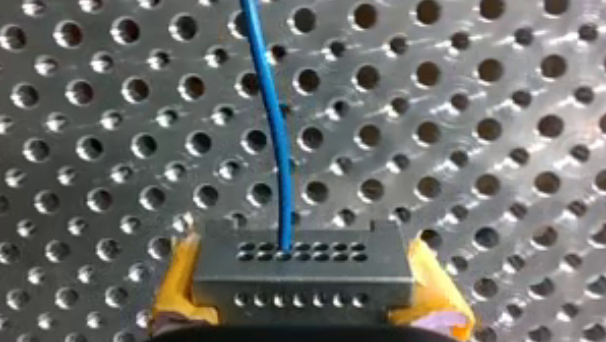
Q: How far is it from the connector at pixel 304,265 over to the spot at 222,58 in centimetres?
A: 10.9cm.
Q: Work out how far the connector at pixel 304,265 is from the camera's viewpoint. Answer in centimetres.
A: 12.3cm.
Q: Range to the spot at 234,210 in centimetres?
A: 22.5cm.
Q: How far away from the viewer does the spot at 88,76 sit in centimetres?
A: 21.2cm.
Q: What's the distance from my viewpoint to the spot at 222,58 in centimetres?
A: 21.1cm.
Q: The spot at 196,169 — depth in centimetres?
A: 22.1cm.
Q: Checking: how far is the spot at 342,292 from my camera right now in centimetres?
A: 12.0cm.
